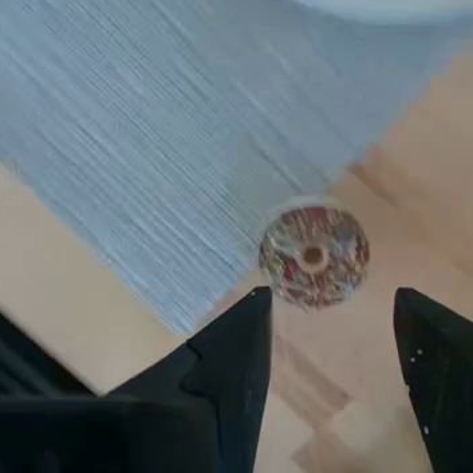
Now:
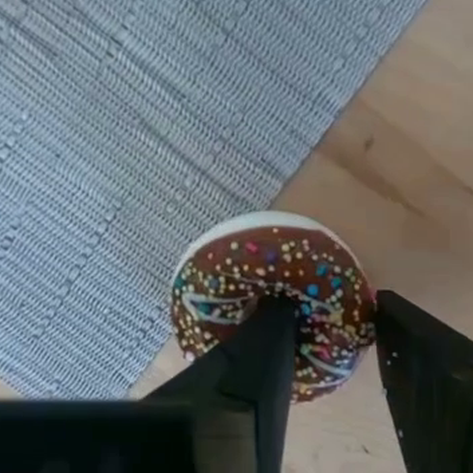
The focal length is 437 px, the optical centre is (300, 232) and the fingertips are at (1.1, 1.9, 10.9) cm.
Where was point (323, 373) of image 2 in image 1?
[340, 288]
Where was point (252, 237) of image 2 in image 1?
[313, 210]
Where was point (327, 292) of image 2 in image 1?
[350, 243]
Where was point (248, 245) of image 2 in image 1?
[311, 213]
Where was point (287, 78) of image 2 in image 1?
[337, 130]
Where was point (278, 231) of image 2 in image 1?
[326, 208]
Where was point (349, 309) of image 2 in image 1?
[359, 254]
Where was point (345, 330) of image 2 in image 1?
[355, 265]
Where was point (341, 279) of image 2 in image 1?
[357, 238]
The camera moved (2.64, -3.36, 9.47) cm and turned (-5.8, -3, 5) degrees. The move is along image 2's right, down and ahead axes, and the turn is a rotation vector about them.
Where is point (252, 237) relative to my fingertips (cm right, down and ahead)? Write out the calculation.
In image 1: (313, 210)
Lens distortion: small
With the camera's turn undone = (313, 210) rotated by (5.8, 3, -5) degrees = (332, 163)
Disparity in x = 332 - 252 = 80 px
Pixels from centre = 332 - 300 = 32 px
Depth = (focal length * move right - pixels from centre * move ahead) / disparity = (437 * 2.64 - 32 * 9.47) / 80 = (1153.68 - 303.04) / 80 = 850.64 / 80 = 10.6 cm
Right of the camera = (x - centre x) * depth / focal length = (252 - 300) * 10.6 / 437 = -1.2 cm
Down from the camera = (y - centre y) * depth / focal length = (237 - 232) * 10.6 / 437 = 0.1 cm
Offset = (right, down, depth) - fingertips = (-1.2, 0.1, 10.6) - (1.1, 1.9, 10.9) = (-2.3, -1.8, -0.3) cm
Between the fingers? maybe
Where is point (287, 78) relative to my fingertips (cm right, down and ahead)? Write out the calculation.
In image 1: (337, 130)
Lens distortion: small
With the camera's turn undone = (337, 130) rotated by (5.8, 3, -5) degrees = (350, 77)
Disparity in x = 350 - 287 = 63 px
Pixels from centre = 350 - 300 = 50 px
Depth = (focal length * move right - pixels from centre * move ahead) / disparity = (437 * 2.64 - 50 * 9.47) / 63 = (1153.68 - 473.5) / 63 = 680.18 / 63 = 10.8 cm
Right of the camera = (x - centre x) * depth / focal length = (287 - 300) * 10.8 / 437 = -0.3 cm
Down from the camera = (y - centre y) * depth / focal length = (78 - 232) * 10.8 / 437 = -3.8 cm
Offset = (right, down, depth) - fingertips = (-0.3, -3.8, 10.8) - (1.1, 1.9, 10.9) = (-1.4, -5.7, -0.1) cm
Between the fingers? no
